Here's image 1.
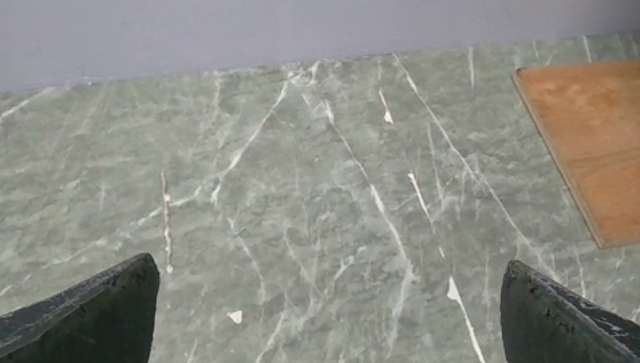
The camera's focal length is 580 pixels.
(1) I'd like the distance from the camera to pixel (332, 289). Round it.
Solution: about 0.47 meters
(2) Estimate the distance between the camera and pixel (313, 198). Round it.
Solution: about 0.52 meters
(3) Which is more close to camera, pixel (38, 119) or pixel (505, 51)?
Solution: pixel (38, 119)
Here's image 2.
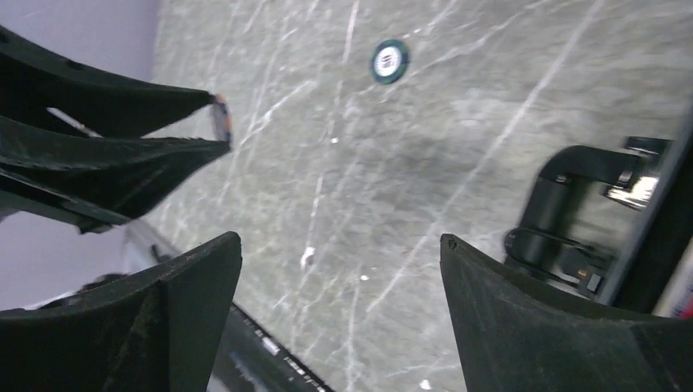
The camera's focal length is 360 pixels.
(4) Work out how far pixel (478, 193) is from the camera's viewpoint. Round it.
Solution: about 0.27 meters
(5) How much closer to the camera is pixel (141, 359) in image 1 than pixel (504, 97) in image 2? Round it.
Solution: 0.12 meters
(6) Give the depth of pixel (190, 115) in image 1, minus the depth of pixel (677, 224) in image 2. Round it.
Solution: 0.40 meters
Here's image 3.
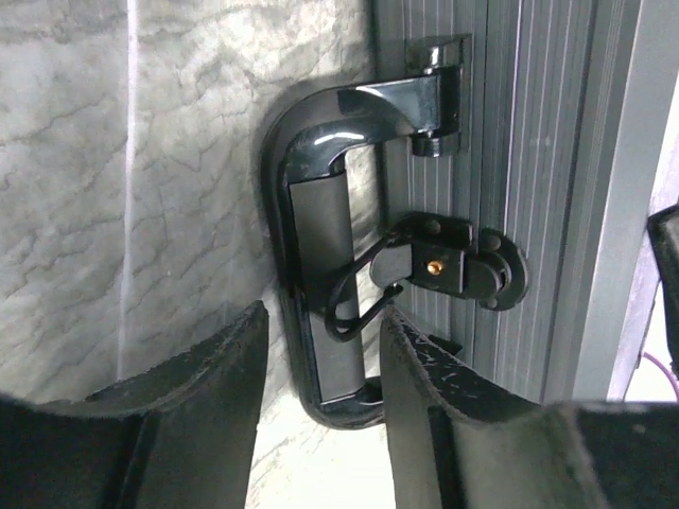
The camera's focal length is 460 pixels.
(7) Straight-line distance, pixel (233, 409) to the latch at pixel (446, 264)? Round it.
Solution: about 0.10 meters
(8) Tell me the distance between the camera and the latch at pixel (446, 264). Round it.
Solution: about 0.17 meters
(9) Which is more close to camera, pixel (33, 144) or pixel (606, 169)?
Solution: pixel (33, 144)
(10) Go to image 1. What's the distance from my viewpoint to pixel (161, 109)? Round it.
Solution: about 0.57 meters
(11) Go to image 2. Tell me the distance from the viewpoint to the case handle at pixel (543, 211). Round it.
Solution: about 0.23 meters
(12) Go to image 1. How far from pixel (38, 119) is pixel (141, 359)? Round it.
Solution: about 0.48 meters
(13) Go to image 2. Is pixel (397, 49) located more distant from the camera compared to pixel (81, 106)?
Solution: yes
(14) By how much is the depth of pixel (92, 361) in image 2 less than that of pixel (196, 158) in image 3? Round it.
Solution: 0.06 meters
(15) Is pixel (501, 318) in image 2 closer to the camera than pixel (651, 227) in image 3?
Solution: yes
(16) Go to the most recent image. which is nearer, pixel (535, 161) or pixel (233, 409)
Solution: pixel (233, 409)
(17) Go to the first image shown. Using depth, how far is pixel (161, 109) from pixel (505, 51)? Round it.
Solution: about 0.38 meters
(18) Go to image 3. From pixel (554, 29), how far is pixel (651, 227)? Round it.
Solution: about 0.07 meters
